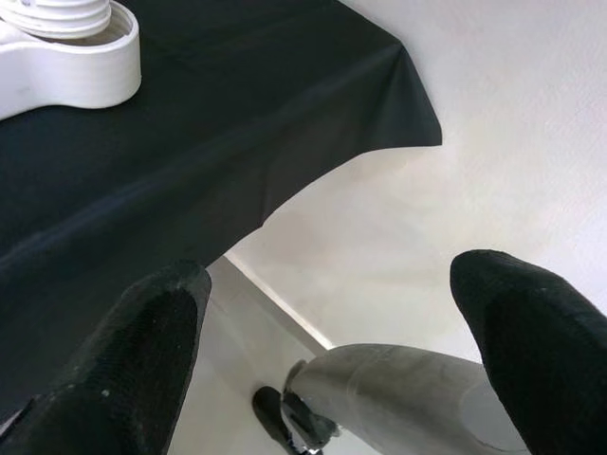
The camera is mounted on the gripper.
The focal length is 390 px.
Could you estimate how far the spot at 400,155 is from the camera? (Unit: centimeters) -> Depth: 49 cm.
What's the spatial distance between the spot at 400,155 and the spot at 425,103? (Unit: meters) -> Approximately 0.08 m.
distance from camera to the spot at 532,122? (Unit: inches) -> Maybe 15 in.
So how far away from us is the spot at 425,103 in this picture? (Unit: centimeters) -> It's 43 cm away.
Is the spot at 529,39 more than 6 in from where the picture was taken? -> yes
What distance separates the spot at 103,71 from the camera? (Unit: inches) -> The spot at 103,71 sits about 8 in away.
